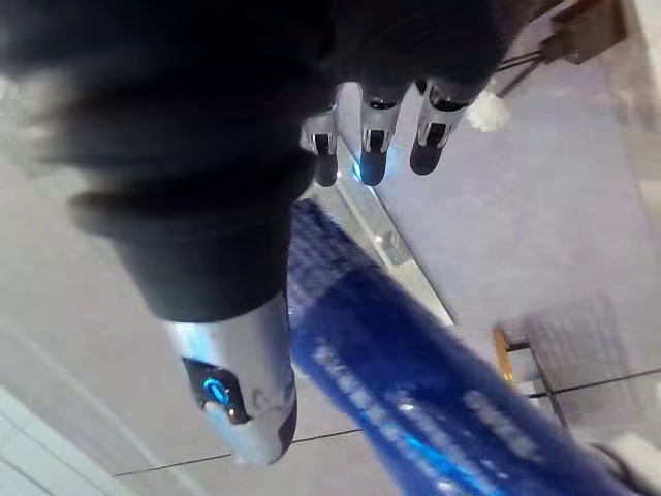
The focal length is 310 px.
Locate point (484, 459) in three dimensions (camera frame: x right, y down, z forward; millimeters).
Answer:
(45, 56, 87)

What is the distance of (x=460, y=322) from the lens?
0.563 m

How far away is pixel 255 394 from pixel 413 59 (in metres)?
0.081

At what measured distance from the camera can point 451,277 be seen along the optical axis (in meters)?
0.528

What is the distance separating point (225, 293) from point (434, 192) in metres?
0.468

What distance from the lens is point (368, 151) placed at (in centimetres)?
20.5

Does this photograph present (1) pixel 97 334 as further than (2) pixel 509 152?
Yes

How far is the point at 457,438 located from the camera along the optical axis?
9.0 centimetres

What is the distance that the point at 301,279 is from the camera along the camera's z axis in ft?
0.383

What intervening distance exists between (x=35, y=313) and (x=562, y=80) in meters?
1.196

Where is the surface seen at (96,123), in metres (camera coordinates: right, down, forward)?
(-0.029, -0.017, 0.040)

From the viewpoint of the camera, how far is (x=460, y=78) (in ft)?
0.209

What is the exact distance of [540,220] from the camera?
0.458 meters

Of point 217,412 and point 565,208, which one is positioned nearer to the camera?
point 217,412

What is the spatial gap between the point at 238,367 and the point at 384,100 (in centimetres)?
12.5

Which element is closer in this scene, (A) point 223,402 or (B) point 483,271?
(A) point 223,402

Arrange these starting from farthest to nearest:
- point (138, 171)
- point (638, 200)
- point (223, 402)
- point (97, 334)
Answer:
point (97, 334), point (638, 200), point (223, 402), point (138, 171)

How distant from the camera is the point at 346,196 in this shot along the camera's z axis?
1.675 ft

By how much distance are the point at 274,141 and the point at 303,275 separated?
71mm

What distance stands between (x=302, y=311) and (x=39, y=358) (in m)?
1.135

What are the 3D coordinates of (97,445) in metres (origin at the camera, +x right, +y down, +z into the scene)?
(-0.732, 0.606, 0.999)

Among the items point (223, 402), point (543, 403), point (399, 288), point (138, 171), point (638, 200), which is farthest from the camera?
point (543, 403)

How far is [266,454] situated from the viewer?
0.093 metres
